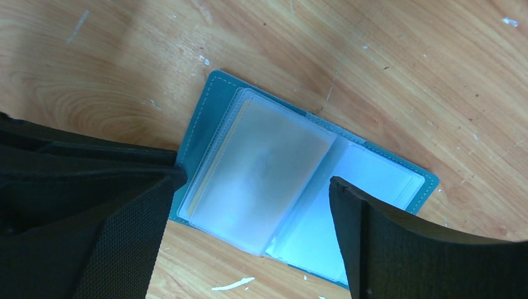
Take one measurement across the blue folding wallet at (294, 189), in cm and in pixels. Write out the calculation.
Real size ≈ 10.0 cm
Opposite edges: (264, 254), (327, 121)
Size in the image = sqrt((327 - 264)^2 + (254 - 121)^2) = 147 px
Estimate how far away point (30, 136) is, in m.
0.109
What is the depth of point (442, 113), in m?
0.164
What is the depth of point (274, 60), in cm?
15.1
